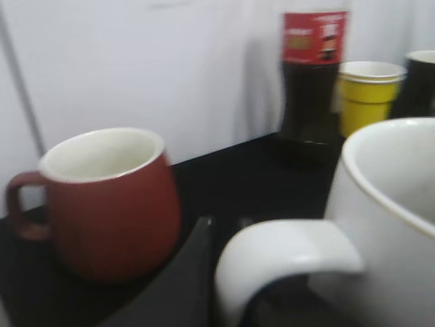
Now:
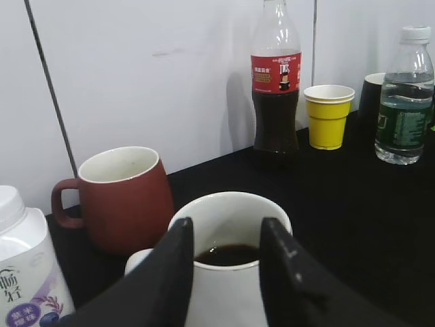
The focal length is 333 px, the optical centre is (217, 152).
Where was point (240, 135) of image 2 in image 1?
[257, 120]
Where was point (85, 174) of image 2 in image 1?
[53, 165]
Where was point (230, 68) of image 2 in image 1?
[249, 33]
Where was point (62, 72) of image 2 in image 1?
[26, 22]
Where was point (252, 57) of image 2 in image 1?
[283, 16]
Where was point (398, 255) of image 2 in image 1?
out of view
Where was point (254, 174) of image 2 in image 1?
[278, 170]
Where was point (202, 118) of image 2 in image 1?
[213, 96]
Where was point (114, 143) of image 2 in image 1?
[99, 124]
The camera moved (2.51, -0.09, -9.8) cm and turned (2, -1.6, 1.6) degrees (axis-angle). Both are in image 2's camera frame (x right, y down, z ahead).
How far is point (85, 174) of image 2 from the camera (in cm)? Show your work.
Same point in image 1: (53, 165)
Lens distortion: small
Corrected for the turn = (53, 165) rotated by (-2, 1.6, -1.6) degrees = (65, 181)
Shift in x = 65 - 85 = -20 px
Pixels from centre = 65 - 217 = -152 px
Depth = (focal length * move right - pixels from centre * move ahead) / shift = (333 * 2.51 - (-152) * (-9.8)) / (-20) = (835.83 - 1489.6) / (-20) = -653.77 / (-20) = 32.7 cm
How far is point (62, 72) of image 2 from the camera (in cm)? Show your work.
Same point in image 1: (26, 22)
Lens distortion: small
Corrected for the turn = (26, 22) rotated by (-2, 1.6, -1.6) degrees = (37, 42)
Shift in y = 42 - 72 = -30 px
Pixels from centre = 42 - 152 = -110 px
Depth = (focal length * move down - pixels from centre * move ahead) / shift = (333 * (-0.09) - (-110) * (-9.8)) / (-30) = (-29.97 - 1078) / (-30) = -1107.97 / (-30) = 36.9 cm
